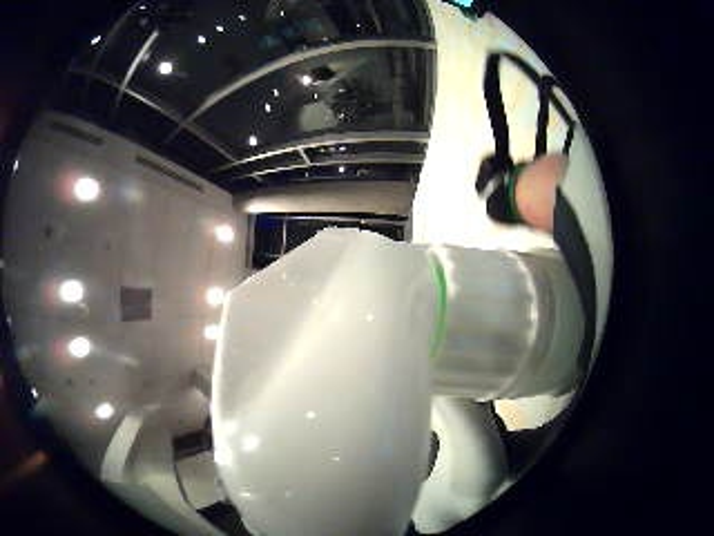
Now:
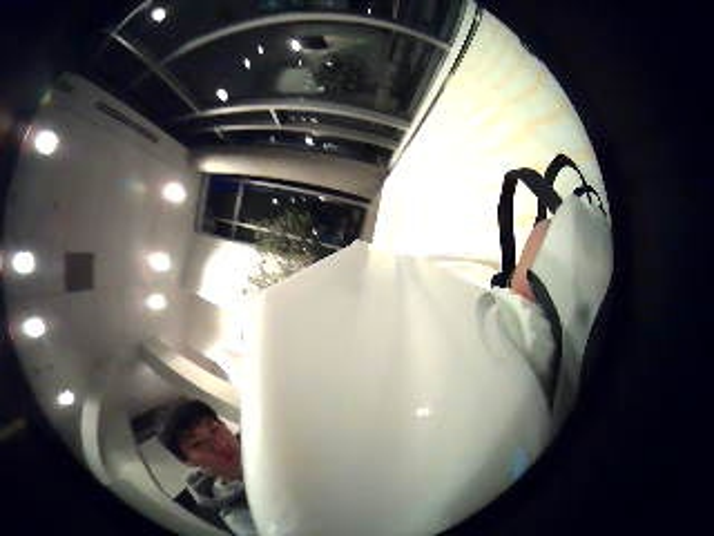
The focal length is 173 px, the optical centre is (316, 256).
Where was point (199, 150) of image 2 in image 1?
[242, 195]
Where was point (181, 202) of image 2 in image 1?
[231, 241]
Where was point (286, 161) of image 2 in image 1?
[322, 194]
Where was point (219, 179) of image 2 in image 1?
[264, 218]
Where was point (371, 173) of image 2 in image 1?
[404, 190]
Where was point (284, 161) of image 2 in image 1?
[320, 194]
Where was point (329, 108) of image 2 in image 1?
[351, 137]
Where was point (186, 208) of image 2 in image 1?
[236, 247]
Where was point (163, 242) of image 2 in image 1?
[217, 278]
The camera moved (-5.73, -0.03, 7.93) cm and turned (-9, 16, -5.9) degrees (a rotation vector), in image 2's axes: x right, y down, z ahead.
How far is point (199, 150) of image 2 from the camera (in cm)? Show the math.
Match in image 1: (242, 195)
Lens distortion: too large to triangulate
Depth by eye ≈ 252.2 cm
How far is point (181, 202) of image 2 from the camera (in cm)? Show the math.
Match in image 1: (231, 241)
Lens distortion: too large to triangulate
Depth by eye ≈ 282.7 cm
